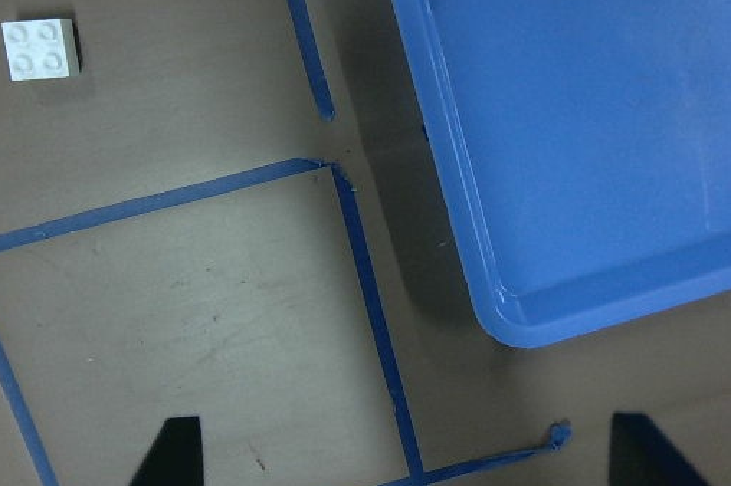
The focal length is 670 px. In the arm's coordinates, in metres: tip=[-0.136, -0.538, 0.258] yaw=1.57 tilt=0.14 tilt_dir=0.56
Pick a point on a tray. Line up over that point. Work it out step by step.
Tray: pixel (613, 122)
Spot straight below the gripper: (346, 181)
Offset right in the picture ≈ 0.170 m
Offset up in the picture ≈ 0.034 m
Picture right, in the arm's axes = (cos(yaw), sin(yaw)) = (cos(1.57), sin(1.57)) = (0.001, 1.000)
Picture up, in the arm's axes = (-sin(yaw), cos(yaw)) = (-1.000, 0.001)
Move = offset right * picture right + offset up * picture up = 0.170 * (0.001, 1.000) + 0.034 * (-1.000, 0.001) = (-0.034, 0.170) m
Target = tip + move = (-0.136, -0.538) + (-0.034, 0.170) = (-0.170, -0.368) m
Distance to move = sqrt((-0.034)^2 + 0.170^2) = 0.173 m
Lined up before moving (within 0.02 m)? 0.173 >= 0.02, so no
